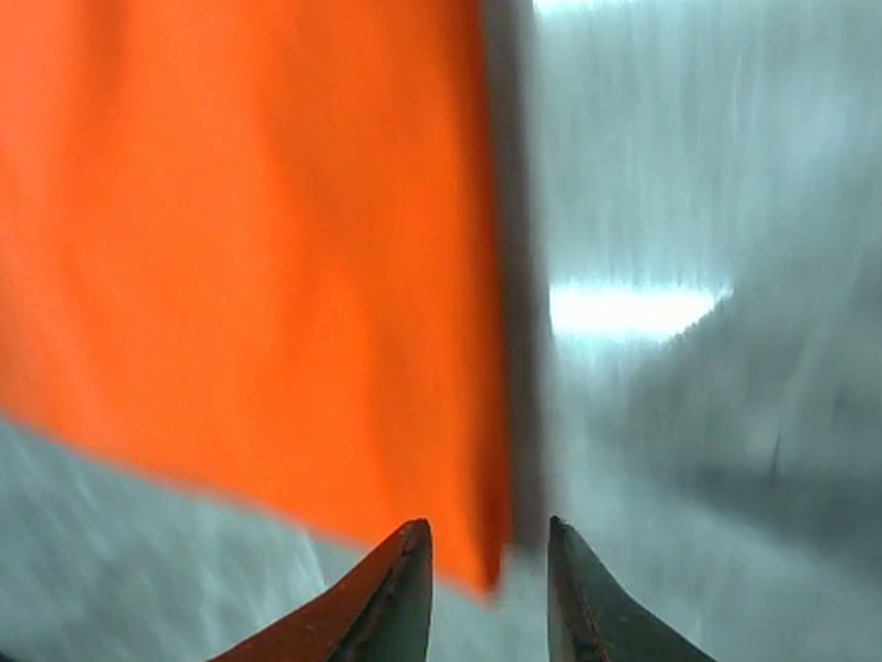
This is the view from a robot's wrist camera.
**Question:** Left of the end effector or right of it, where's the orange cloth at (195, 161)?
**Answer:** left

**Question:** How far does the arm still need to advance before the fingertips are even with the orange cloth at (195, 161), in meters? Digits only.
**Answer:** 0.073

